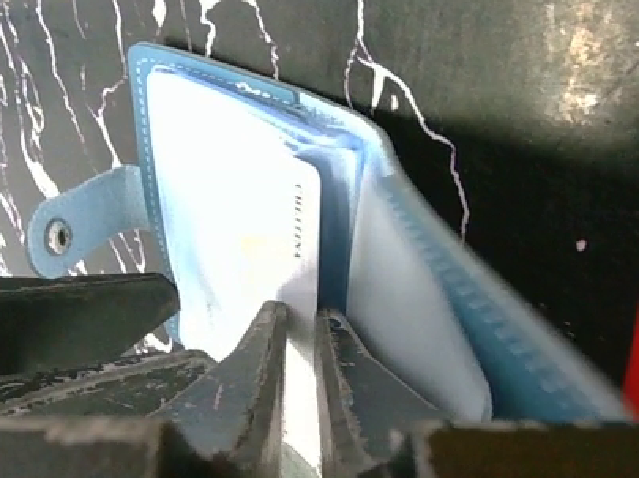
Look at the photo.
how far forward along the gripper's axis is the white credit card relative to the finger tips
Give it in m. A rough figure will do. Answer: 0.02 m
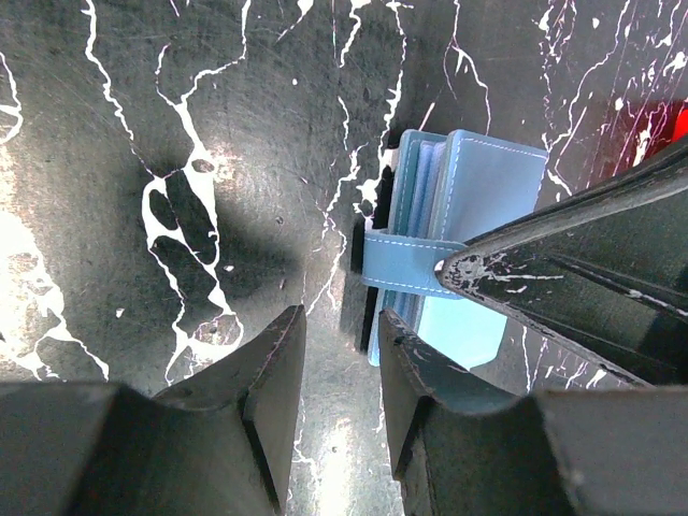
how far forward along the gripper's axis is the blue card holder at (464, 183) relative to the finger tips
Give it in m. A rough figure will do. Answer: 0.04 m
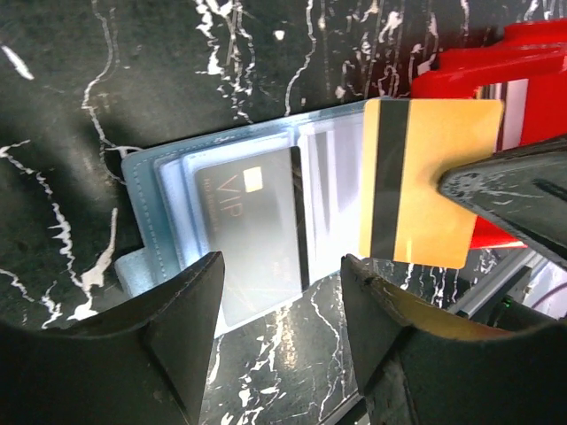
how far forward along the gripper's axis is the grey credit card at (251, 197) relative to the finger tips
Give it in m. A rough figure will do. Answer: 0.03 m
